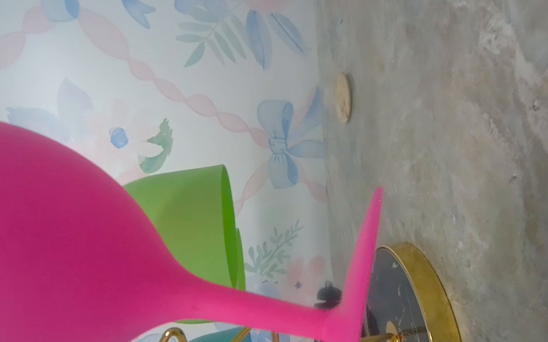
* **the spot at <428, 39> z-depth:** 25 cm
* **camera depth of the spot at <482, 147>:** 19 cm
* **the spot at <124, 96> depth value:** 64 cm
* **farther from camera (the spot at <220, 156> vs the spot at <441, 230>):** the spot at <220, 156>
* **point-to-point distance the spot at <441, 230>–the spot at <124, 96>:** 55 cm
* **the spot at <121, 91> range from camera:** 64 cm
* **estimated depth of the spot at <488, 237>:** 19 cm
